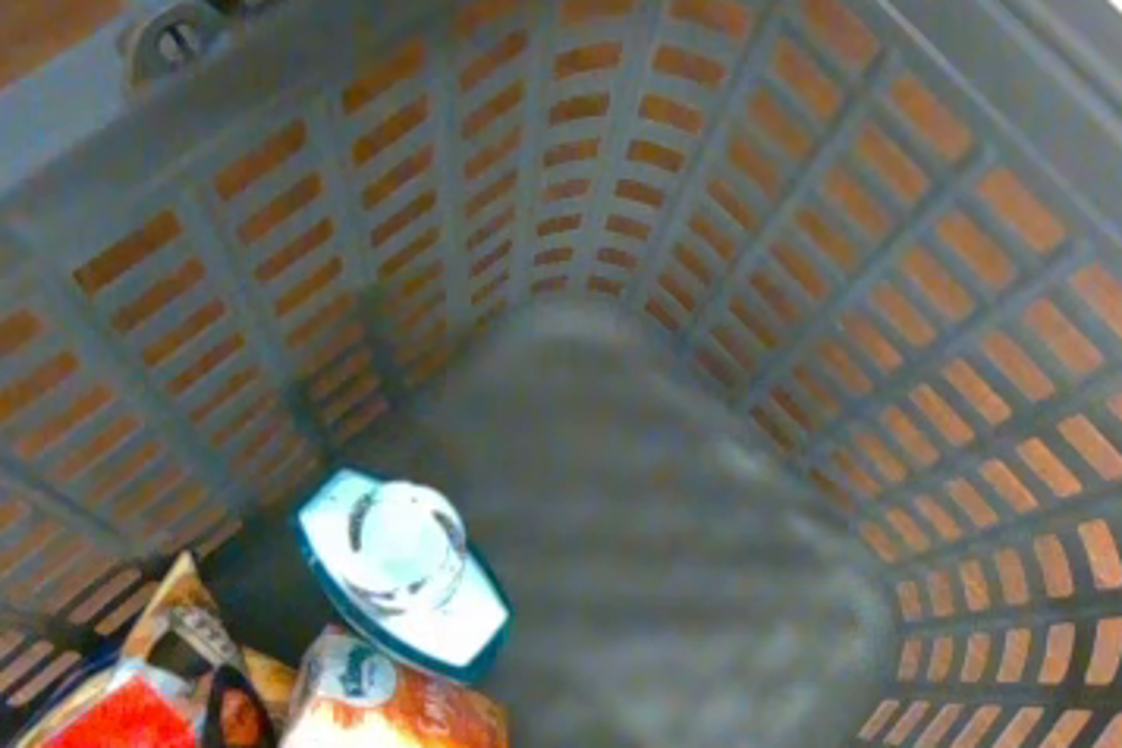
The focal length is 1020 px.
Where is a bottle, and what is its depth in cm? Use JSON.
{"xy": [400, 570], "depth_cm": 24.8}
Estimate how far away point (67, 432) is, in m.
0.258
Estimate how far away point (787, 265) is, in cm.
35.4
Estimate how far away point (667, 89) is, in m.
0.318
